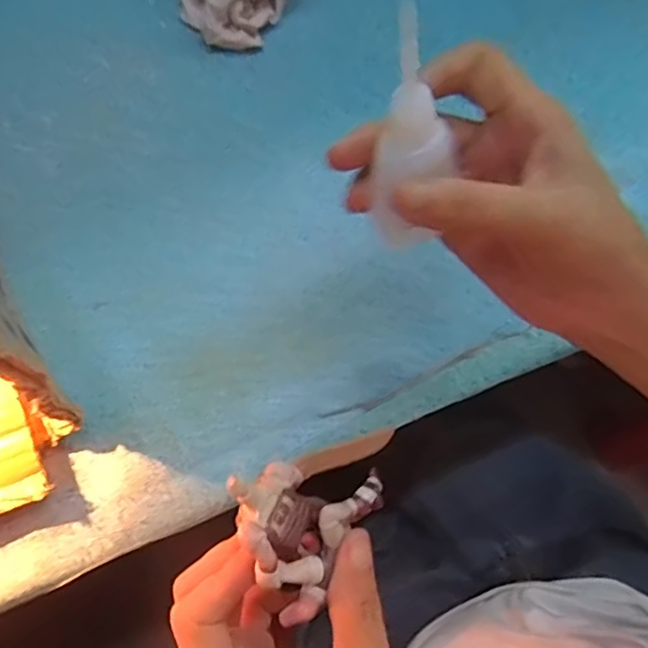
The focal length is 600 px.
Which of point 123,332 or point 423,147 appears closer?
point 423,147

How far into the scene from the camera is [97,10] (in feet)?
1.248

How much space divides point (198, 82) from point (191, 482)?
0.785 ft

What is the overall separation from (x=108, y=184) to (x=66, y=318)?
0.085 metres

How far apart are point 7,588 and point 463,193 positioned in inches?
10.81

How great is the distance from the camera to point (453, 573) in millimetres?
479

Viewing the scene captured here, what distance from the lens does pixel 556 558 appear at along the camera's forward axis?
1.577ft

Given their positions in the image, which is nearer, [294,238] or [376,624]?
[376,624]

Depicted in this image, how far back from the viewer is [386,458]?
1.705ft

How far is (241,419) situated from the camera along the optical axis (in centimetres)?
31.5

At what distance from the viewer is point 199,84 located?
1.226ft

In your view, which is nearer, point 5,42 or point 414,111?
point 414,111

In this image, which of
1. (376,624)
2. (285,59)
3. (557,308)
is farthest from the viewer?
(285,59)

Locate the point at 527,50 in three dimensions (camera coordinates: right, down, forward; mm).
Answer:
(167, -230, 585)

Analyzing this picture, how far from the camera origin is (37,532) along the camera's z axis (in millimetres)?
279

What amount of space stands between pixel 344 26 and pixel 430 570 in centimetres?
39.6

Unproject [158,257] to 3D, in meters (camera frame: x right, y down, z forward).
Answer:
(-0.096, -0.037, 0.339)

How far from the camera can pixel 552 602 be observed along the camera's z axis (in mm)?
439

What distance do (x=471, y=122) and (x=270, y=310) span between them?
0.440ft

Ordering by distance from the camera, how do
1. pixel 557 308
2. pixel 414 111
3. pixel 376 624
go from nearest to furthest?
pixel 376 624 → pixel 414 111 → pixel 557 308

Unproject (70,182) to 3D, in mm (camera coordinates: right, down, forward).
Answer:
(-149, -83, 342)

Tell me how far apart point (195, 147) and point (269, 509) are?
0.239m

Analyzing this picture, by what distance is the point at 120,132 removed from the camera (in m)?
0.357
